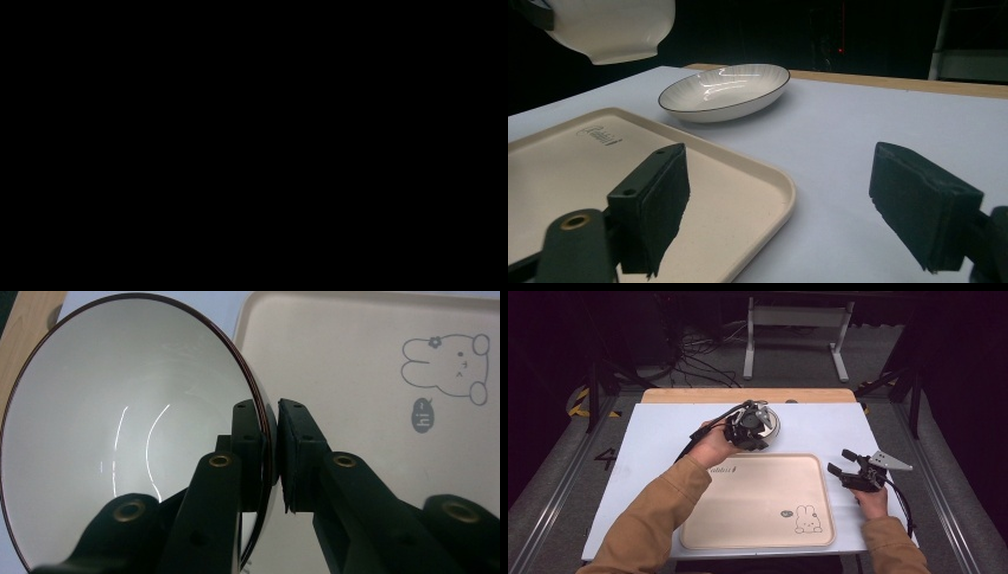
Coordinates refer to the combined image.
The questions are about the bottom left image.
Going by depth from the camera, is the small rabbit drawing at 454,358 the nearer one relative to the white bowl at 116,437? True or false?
false

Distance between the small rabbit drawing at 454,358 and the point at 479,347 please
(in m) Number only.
0.023

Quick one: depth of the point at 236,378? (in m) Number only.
0.127

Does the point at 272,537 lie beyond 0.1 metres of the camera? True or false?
true

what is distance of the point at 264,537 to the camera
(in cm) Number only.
22.9

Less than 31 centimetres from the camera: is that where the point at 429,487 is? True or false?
true

